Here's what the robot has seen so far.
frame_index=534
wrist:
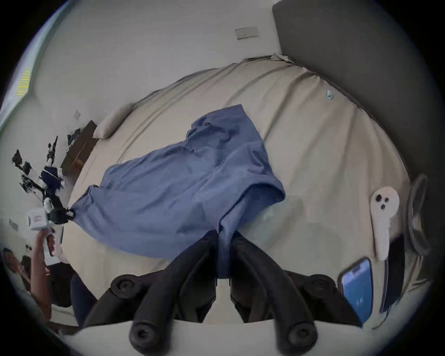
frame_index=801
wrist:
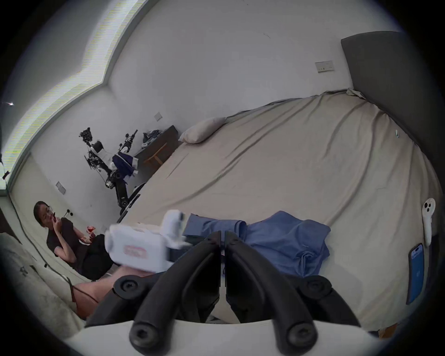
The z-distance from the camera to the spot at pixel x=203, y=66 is 104.3 centimeters.
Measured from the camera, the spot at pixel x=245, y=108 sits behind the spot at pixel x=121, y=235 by 112.2 centimeters.
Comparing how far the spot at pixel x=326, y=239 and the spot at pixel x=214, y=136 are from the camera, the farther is the spot at pixel x=214, y=136.
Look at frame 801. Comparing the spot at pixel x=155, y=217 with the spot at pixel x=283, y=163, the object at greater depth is the spot at pixel x=155, y=217.
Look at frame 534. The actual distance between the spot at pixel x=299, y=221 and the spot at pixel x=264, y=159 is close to 13.6 centimeters.
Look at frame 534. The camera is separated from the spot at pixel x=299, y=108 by 31.6 centimeters.
